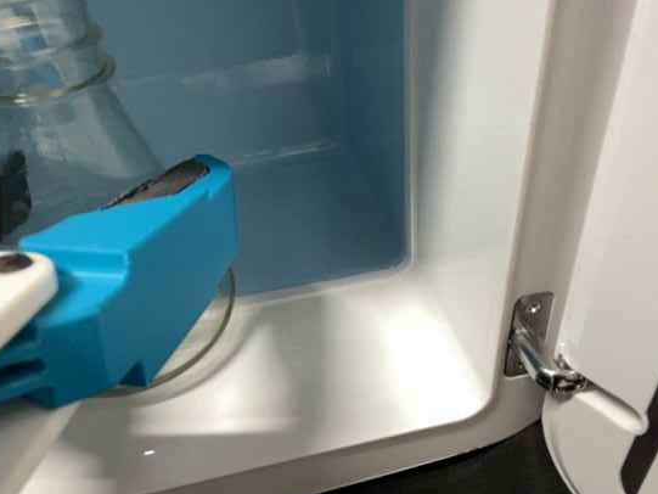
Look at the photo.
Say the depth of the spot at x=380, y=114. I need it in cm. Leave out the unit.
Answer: 25.6
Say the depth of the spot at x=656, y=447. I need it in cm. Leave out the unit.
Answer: 13.8
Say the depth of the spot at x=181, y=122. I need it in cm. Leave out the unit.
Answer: 33.0
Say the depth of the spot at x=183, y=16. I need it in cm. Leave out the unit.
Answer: 29.1
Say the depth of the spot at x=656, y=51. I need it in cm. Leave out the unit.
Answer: 10.4
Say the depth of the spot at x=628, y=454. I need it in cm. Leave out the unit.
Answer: 14.7
